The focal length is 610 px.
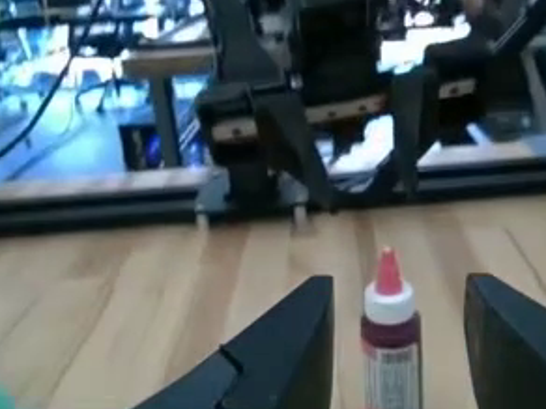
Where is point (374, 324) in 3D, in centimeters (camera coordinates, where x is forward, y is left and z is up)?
(32.7, -5.6, -6.5)

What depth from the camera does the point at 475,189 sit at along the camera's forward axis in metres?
0.66

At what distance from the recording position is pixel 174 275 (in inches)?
22.93

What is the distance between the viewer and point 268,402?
0.206 ft

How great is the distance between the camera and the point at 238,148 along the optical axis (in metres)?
0.41

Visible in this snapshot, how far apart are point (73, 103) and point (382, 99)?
4.52 metres

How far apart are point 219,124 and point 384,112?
4.11 inches

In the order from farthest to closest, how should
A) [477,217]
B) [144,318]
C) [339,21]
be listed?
1. [477,217]
2. [144,318]
3. [339,21]

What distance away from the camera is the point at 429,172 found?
0.70 m

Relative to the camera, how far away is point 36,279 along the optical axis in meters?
0.61

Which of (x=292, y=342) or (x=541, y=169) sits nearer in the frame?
(x=292, y=342)

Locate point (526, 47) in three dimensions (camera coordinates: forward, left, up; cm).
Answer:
(60.7, -26.6, 16.5)

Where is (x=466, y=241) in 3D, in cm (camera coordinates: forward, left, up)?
(56.9, -18.8, -3.6)

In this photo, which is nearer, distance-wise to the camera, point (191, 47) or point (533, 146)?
point (533, 146)

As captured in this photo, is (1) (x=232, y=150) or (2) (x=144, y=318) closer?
(1) (x=232, y=150)

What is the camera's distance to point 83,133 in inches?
160.44

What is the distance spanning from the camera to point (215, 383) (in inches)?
2.67

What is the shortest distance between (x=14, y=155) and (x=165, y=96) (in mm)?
2253

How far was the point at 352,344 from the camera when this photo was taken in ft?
1.47

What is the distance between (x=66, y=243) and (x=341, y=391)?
1.273 feet

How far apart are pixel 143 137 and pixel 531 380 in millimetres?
2511

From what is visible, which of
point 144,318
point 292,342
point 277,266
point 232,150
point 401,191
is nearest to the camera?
point 292,342

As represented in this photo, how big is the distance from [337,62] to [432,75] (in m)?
0.06
